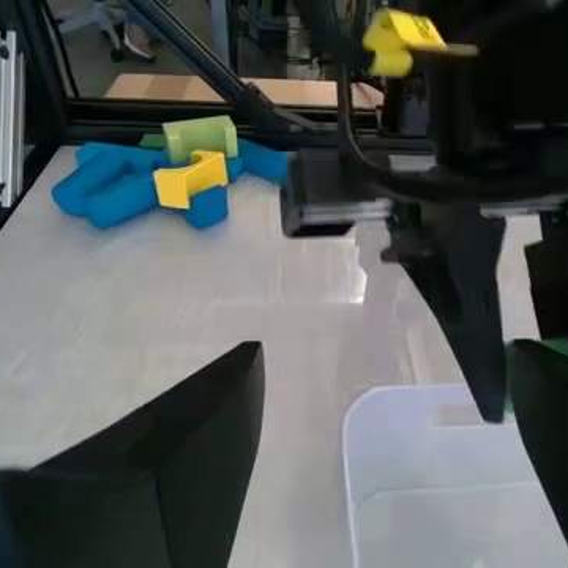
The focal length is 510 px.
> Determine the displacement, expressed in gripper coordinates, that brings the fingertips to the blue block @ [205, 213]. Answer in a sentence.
The gripper should go 11.9 centimetres to the left, 3.8 centimetres down and 31.3 centimetres forward.
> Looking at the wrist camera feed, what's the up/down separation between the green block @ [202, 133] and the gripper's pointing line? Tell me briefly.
2.1 centimetres up in the wrist view.
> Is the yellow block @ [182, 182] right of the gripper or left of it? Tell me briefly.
Left!
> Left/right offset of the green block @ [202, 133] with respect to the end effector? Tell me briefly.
Best guess: 13.3 centimetres to the left.
